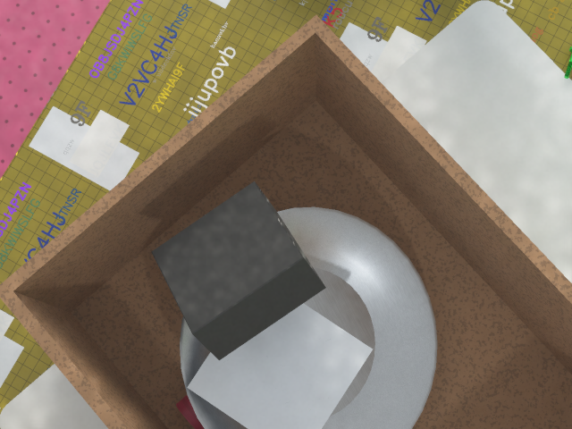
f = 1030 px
[request] Estimate the distance between the camera and the box at pixel (236, 272).
[reply] approx. 70.4 cm
[request] Does point (139, 105) or point (324, 326) sit farther from the camera?
[reply] point (139, 105)
[request] Need depth of the tile at pixel (284, 374) from the camera.
[reply] approx. 75.8 cm
[request] what depth is point (141, 332) at
[reply] approx. 87.0 cm
